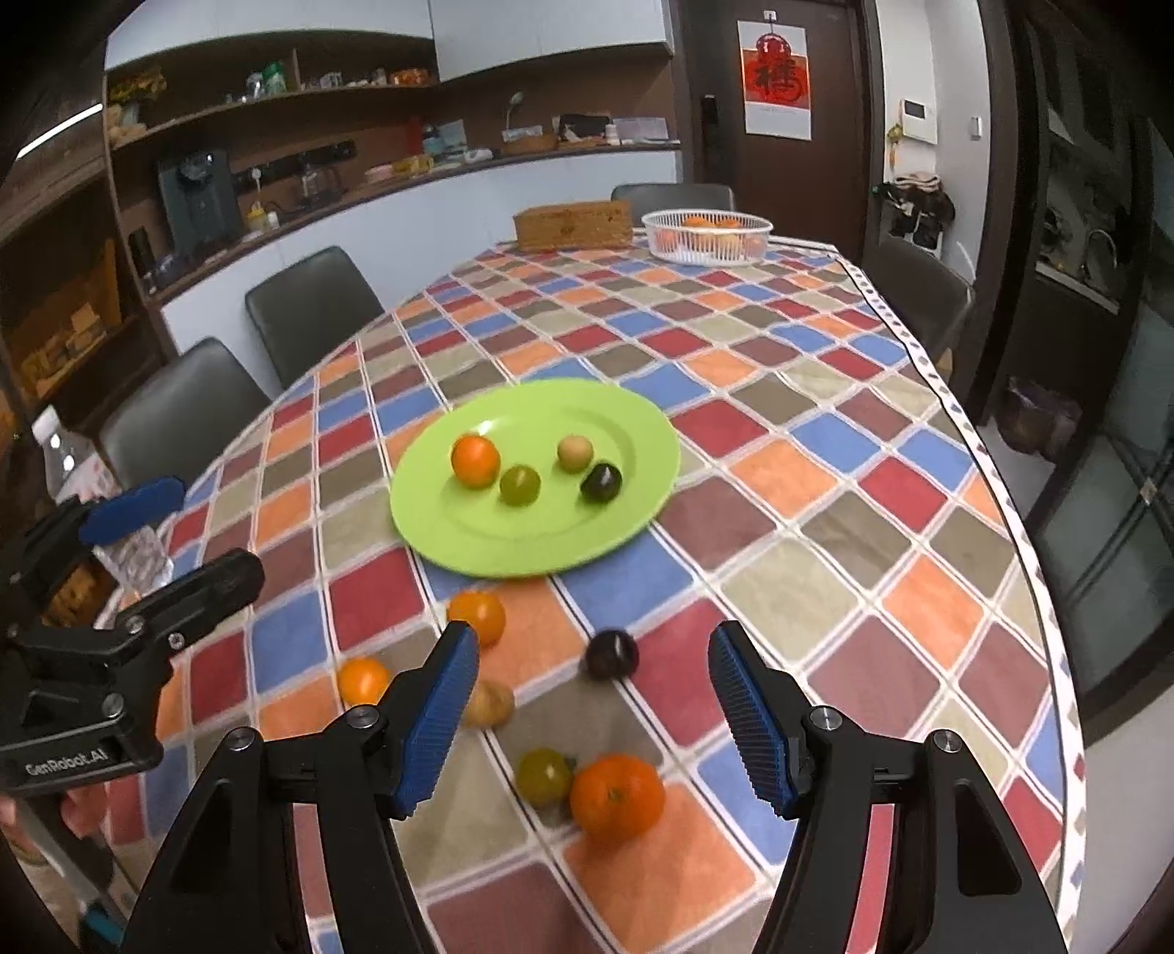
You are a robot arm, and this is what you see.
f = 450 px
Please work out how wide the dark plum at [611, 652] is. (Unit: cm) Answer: 2.7 cm
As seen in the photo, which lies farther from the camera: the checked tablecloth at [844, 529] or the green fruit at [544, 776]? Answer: the checked tablecloth
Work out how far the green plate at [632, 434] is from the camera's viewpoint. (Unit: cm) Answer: 35.1 cm
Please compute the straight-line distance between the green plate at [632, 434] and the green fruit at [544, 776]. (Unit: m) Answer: 0.255 m
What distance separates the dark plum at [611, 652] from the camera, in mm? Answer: 215 mm
